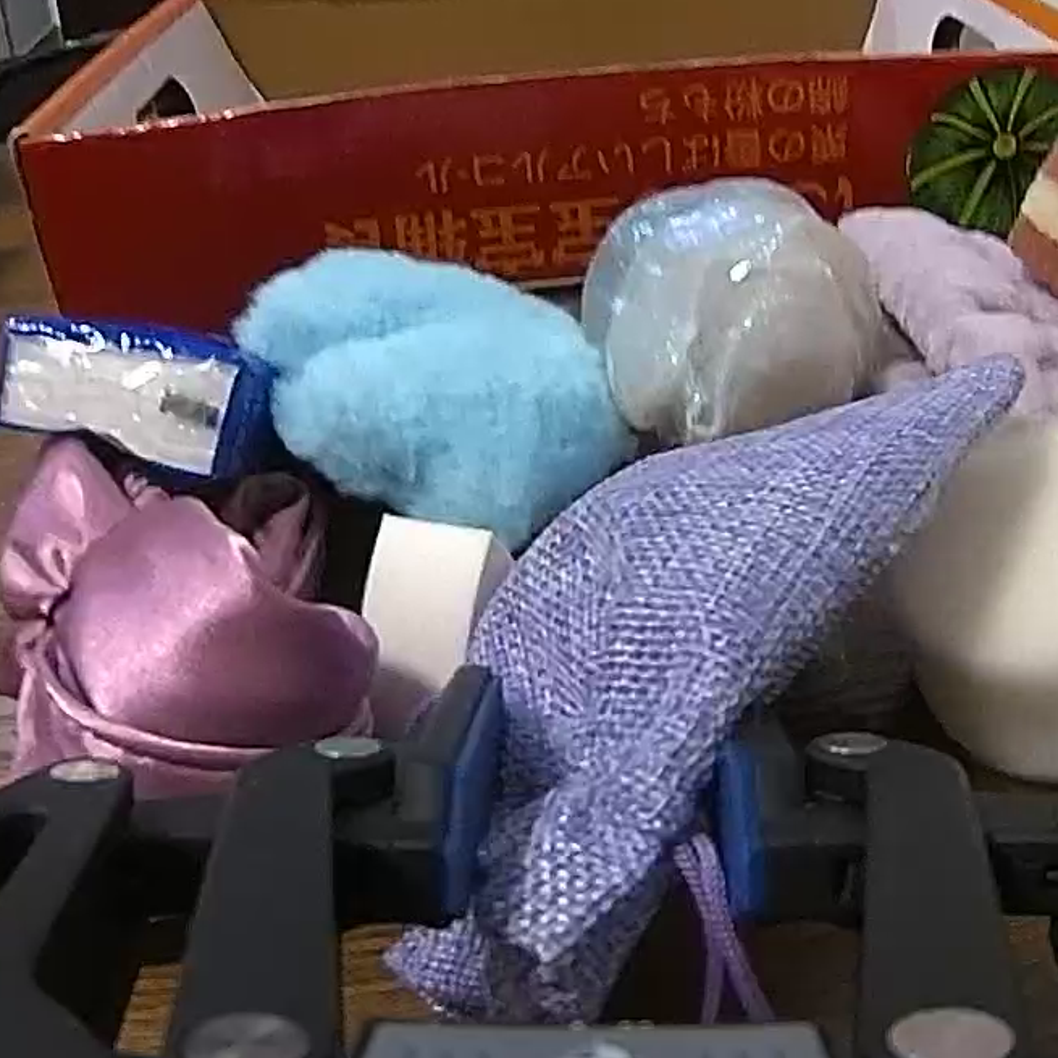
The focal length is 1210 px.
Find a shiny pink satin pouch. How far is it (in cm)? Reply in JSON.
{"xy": [159, 629], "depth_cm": 16.2}
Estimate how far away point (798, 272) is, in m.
0.242
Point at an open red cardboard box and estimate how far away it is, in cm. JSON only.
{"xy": [561, 125], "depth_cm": 32.8}
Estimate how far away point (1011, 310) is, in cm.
25.2
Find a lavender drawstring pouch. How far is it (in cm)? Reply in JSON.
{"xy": [705, 593], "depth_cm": 13.8}
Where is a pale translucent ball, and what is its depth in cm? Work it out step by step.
Position in the image: (722, 304)
Endpoints: (602, 354), (861, 257)
Span in the image = sqrt((861 - 602)^2 + (354 - 257)^2) = 277 px
Actual span ≈ 5.9 cm
Distance from the camera = focal length * actual span / span in the image = 1210 * 5.9 / 277 = 25.8 cm
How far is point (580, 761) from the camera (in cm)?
12.8
